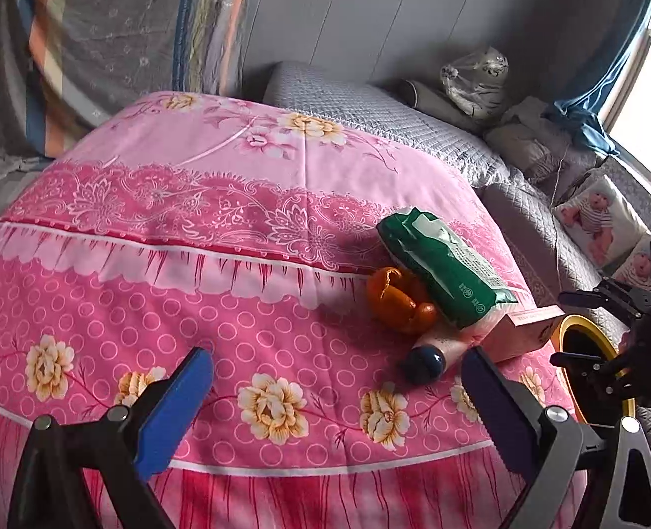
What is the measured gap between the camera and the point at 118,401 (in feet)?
0.499

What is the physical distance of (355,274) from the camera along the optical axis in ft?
0.995

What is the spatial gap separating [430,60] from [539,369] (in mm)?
2014

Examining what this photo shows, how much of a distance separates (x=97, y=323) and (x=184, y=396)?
0.154m

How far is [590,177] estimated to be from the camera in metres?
1.117

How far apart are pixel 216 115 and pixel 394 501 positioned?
56.2 cm

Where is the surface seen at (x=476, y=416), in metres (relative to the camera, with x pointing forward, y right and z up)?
(0.216, 0.127, -0.131)

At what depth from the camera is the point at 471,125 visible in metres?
1.653

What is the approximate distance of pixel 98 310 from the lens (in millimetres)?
188

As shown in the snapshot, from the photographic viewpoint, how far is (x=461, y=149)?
4.132 ft

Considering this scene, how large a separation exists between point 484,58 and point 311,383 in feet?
6.395

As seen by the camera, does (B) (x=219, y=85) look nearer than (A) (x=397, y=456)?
No

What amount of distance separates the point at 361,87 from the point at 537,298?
4.583 ft

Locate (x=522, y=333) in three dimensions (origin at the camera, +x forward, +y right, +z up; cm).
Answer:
(22.4, 17.1, -6.1)

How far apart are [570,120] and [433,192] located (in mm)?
1633

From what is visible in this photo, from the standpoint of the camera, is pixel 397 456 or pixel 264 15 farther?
pixel 264 15

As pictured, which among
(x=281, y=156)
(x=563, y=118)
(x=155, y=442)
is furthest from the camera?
(x=563, y=118)

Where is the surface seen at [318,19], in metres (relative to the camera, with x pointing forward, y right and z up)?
(1.359, -0.058, 1.409)

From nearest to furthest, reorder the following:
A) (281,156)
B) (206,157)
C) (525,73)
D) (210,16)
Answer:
(206,157) → (281,156) → (210,16) → (525,73)

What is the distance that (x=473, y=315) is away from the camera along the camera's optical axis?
0.239 m

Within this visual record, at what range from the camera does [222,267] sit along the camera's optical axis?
0.848 ft

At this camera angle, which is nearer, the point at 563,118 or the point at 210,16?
the point at 210,16

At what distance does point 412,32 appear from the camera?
145.3cm
